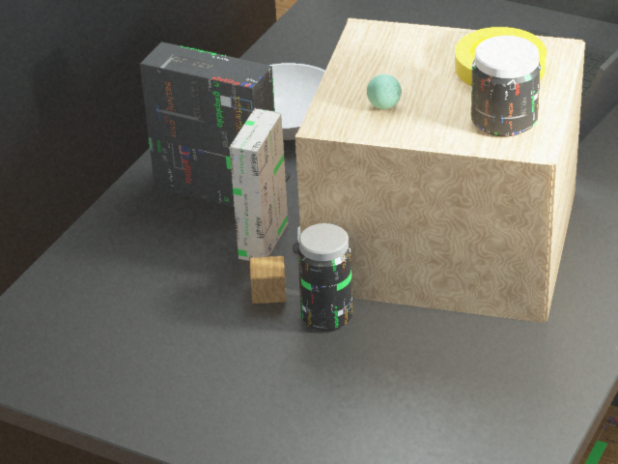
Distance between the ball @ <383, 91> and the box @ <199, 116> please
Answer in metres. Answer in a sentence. The ball @ <383, 91> and the box @ <199, 116> sit about 0.32 meters from each other.
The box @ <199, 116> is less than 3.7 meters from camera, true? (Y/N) Y.
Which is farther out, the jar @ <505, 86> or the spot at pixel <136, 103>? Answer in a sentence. Of the jar @ <505, 86> and the spot at pixel <136, 103>, the one sitting further away is the spot at pixel <136, 103>.
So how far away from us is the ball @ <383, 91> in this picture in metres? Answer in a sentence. The ball @ <383, 91> sits 2.04 meters from the camera.
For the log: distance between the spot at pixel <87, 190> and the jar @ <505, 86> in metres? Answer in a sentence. The actual distance between the spot at pixel <87, 190> and the jar @ <505, 86> is close to 0.85 meters.
